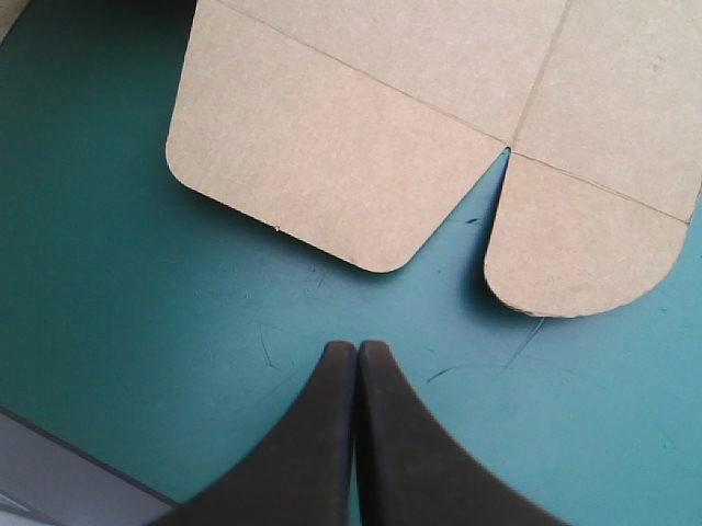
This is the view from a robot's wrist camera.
The camera's distance to the spot at column 35, row 48 comes out to 29.5 cm.
In this image, the depth of the spot at column 540, row 83 is roughly 27.0 cm.
The real-world distance between the spot at column 550, row 255 and the spot at column 538, row 403 is approximately 7.1 cm.
From where the picture was taken, the spot at column 136, row 442 is about 25.0 cm away.
The camera is separated from the spot at column 550, row 255 by 25.6 cm.
Relative to the camera, the spot at column 649, row 78 sits at a depth of 27.5 cm.
The camera's distance to the spot at column 486, row 329 comes out to 26.7 cm.
